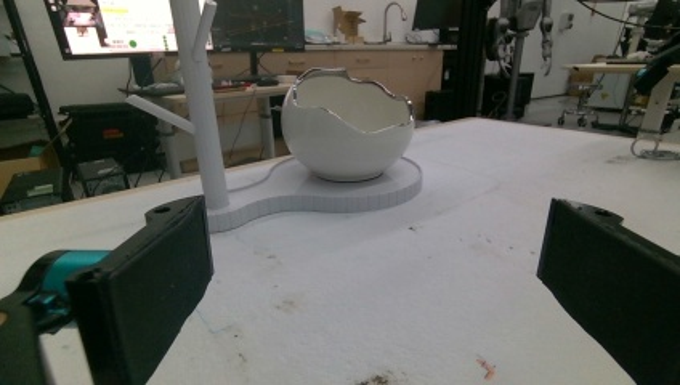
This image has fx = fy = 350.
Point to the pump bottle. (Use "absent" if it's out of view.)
absent
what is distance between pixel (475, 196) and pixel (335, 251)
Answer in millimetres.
169 millimetres
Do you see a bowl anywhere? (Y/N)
Y
